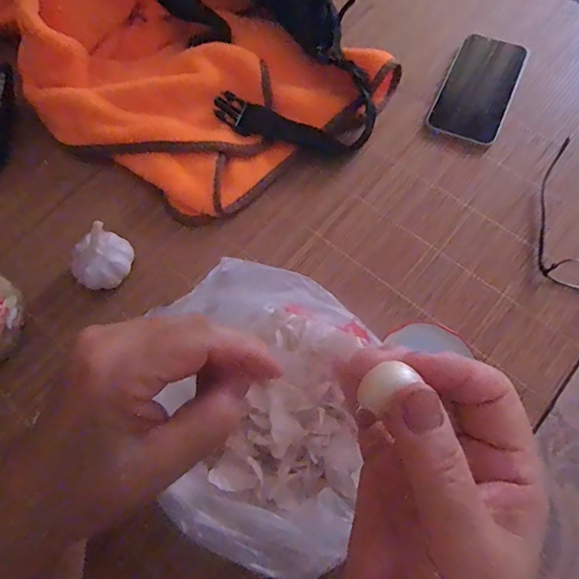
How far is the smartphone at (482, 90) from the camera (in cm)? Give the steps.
Edges: (495, 39), (457, 139)
Actual size across the view ≈ 11.7 cm
Apparent size = √((495 - 457)² + (139 - 39)²) = 107 px
Focal length ≈ 440 px
Distance = focal length · actual size / apparent size = 440 · 11.7 / 107 = 48.1 cm
